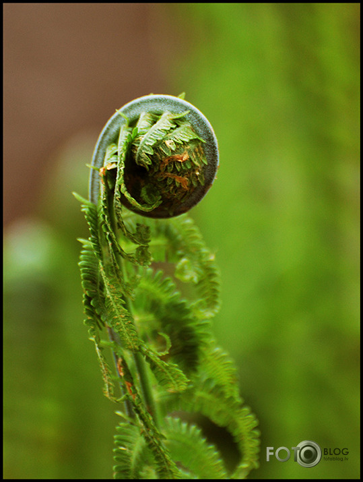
distance camera to the fiddlehead spiral seen at (157, 156)	0.194 m
the fern frond seen at (94, 309) z-depth	0.194 m
depth to the point at (193, 168)	0.197 m
more remote of the point at (225, 381) and the point at (133, 187)	The point at (225, 381)
